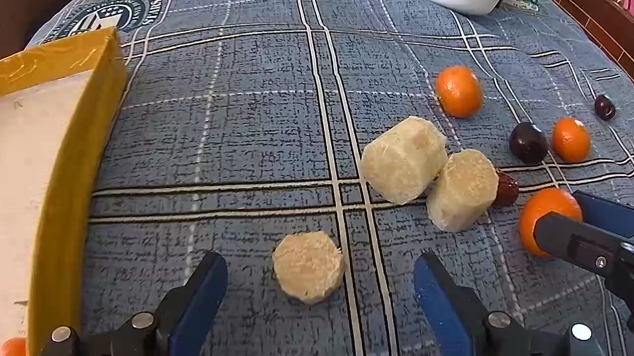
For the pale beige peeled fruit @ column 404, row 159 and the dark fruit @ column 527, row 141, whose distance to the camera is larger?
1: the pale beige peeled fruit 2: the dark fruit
2: the dark fruit
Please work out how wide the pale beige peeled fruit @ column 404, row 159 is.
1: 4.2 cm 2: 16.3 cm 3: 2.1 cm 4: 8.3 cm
1: 4.2 cm
